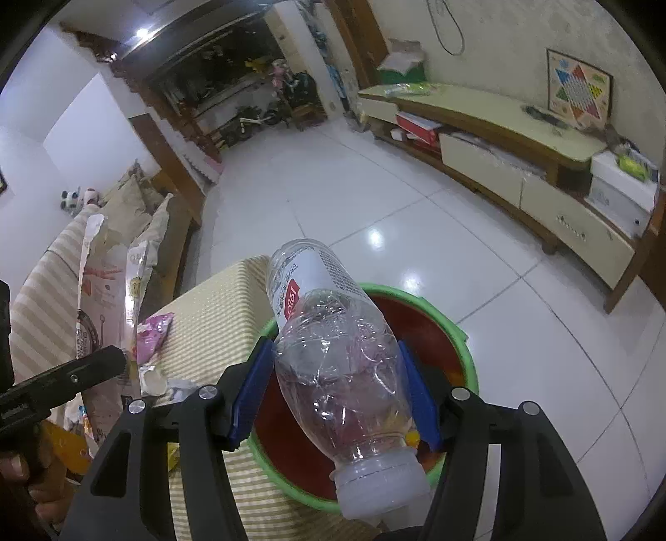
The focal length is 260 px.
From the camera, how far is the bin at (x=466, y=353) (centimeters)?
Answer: ~21.0 centimeters
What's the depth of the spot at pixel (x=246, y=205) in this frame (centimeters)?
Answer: ~175.5 centimeters
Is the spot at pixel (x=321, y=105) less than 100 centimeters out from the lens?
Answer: No
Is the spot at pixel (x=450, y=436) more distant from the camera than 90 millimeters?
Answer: No
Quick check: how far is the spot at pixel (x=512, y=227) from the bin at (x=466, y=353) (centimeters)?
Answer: ~89.5 centimeters
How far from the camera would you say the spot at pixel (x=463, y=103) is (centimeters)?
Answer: ~80.1 centimeters
